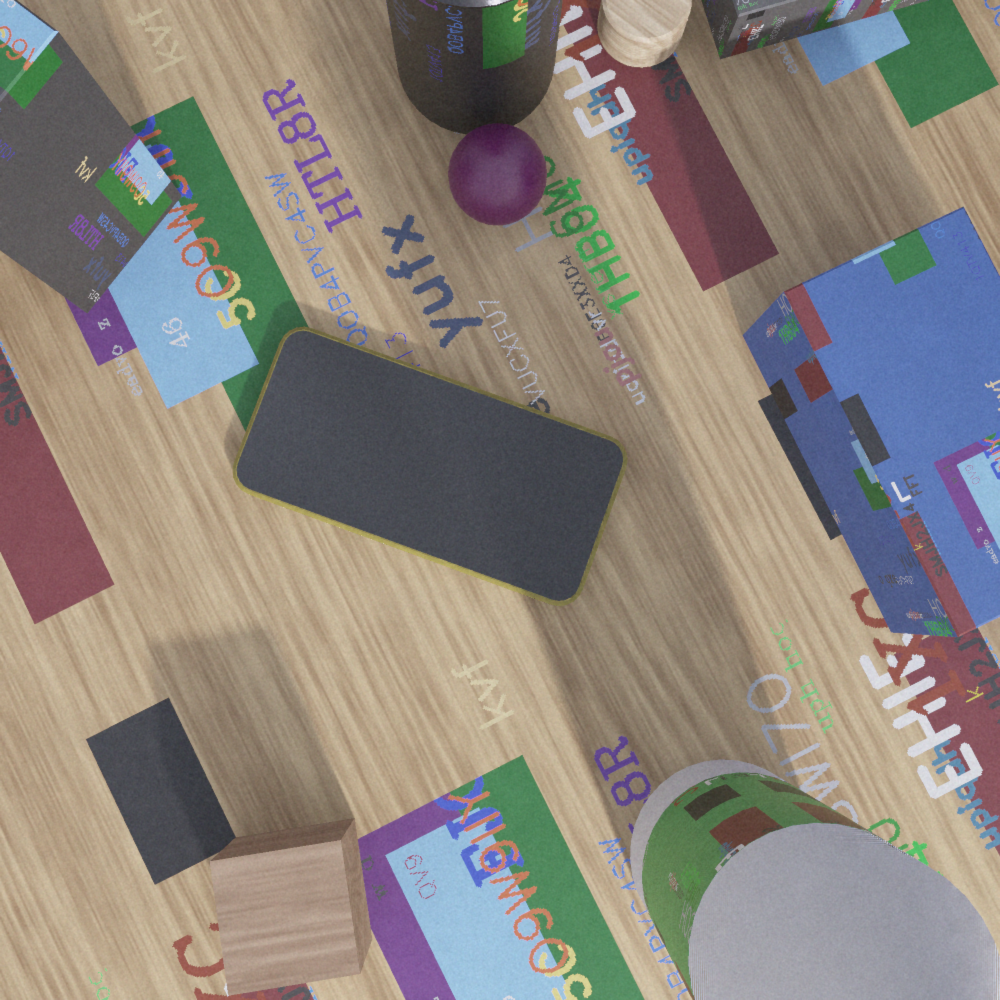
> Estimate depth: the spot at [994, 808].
51.4 cm
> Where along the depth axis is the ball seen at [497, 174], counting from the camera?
49.4 cm
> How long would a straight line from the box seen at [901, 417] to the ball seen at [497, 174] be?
17.8 cm
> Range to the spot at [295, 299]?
52.8 cm
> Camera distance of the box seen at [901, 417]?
45.0 cm
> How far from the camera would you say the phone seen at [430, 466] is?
51.5 cm
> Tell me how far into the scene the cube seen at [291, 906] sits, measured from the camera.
46.1 cm
